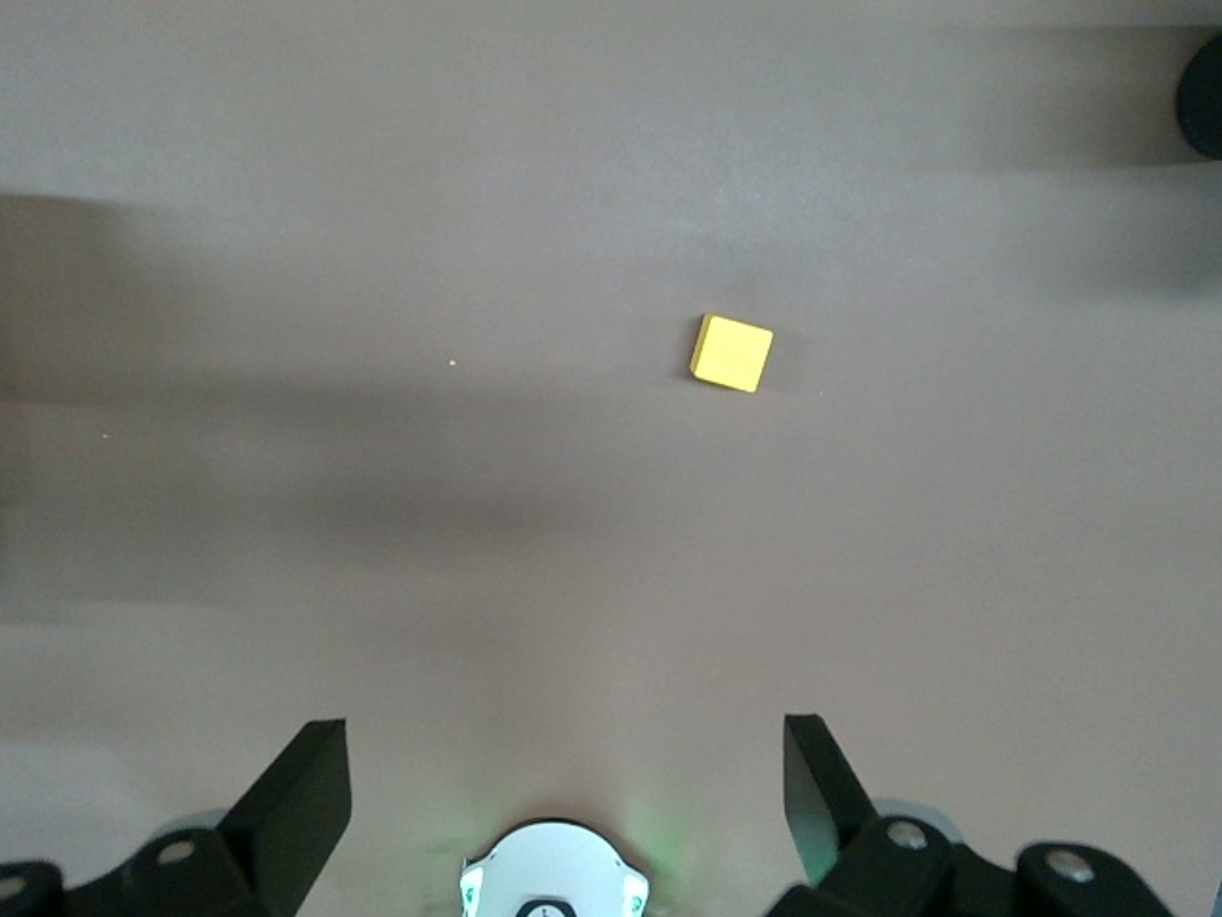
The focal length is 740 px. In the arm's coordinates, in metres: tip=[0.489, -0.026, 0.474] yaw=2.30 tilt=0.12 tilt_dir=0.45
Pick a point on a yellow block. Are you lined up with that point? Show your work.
Yellow block: at (730, 352)
Going straight down, the gripper lands at: (615, 402)
Offset right in the picture ~ 0.090 m
Offset up in the picture ~ 0.045 m
Picture right, in the arm's axes = (cos(yaw), sin(yaw)) = (cos(2.30), sin(2.30)) = (-0.666, 0.746)
Picture up, in the arm's axes = (-sin(yaw), cos(yaw)) = (-0.746, -0.666)
Move = offset right * picture right + offset up * picture up = 0.090 * (-0.666, 0.746) + 0.045 * (-0.746, -0.666) = (-0.094, 0.037) m
Target = tip + move = (0.489, -0.026) + (-0.094, 0.037) = (0.395, 0.011) m
Distance to move = sqrt((-0.094)**2 + 0.037**2) = 0.101 m
Lined up (within 0.02 m)? 0.101 >= 0.02, so no
